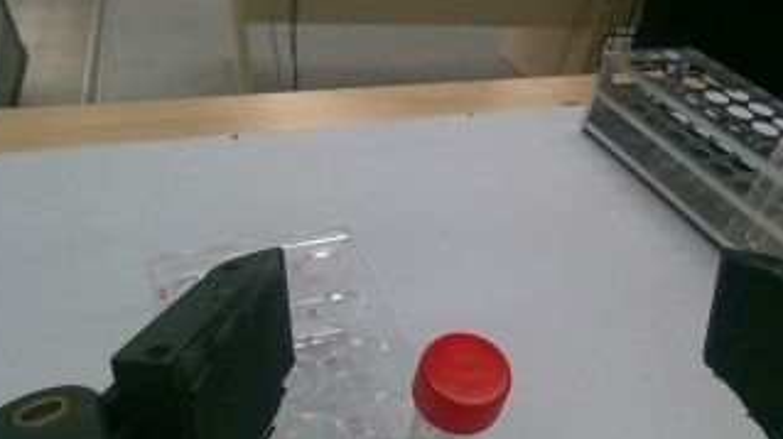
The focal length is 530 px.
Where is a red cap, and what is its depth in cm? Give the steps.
Pixel: (460, 386)
Edges: (445, 431), (477, 336)
Size in the image = √((477 − 445)² + (431 − 336)²) = 100 px
Real size ≈ 2.3 cm
Depth = focal length × real size ÷ size in the image = 530 × 2.3 ÷ 100 = 12.2 cm
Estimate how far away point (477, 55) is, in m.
2.32
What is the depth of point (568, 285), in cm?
33.2
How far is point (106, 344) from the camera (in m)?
0.25
